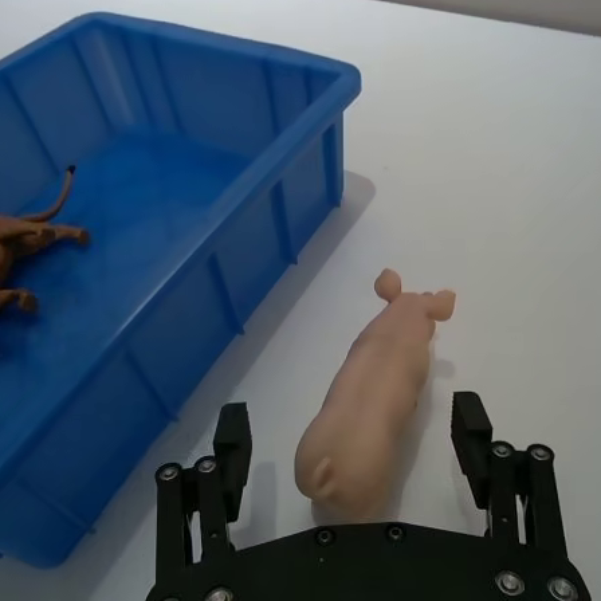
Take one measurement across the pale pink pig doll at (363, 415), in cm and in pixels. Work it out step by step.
Actual size ~ 8.1 cm
Edges: (330, 512), (407, 293)
Size in the image = sqrt((407 - 330)**2 + (512 - 293)**2) = 232 px
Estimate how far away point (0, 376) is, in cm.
22.8
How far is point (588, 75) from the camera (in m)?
0.37
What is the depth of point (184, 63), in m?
0.29
